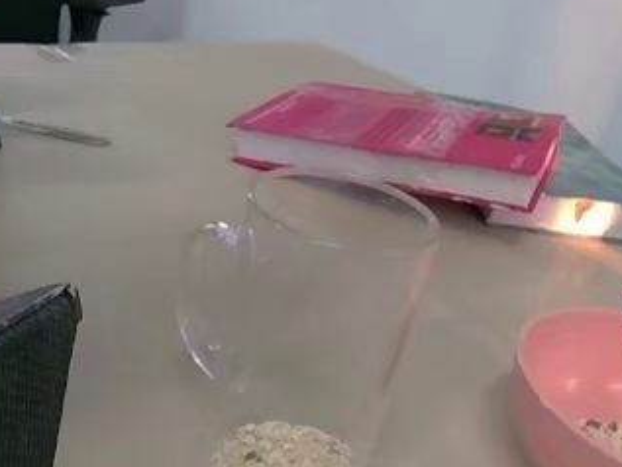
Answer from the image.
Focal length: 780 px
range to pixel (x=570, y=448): 29.2 cm
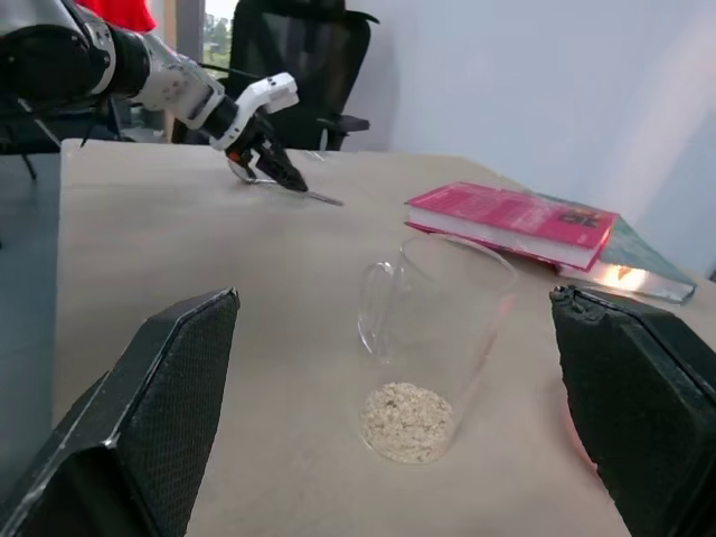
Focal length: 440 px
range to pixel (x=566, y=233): 50.0 cm
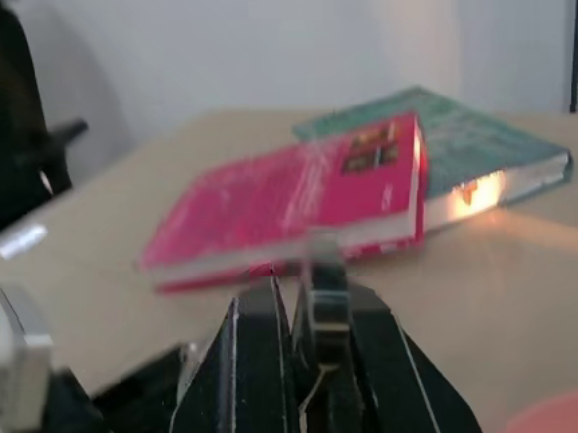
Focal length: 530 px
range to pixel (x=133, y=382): 22.7 cm
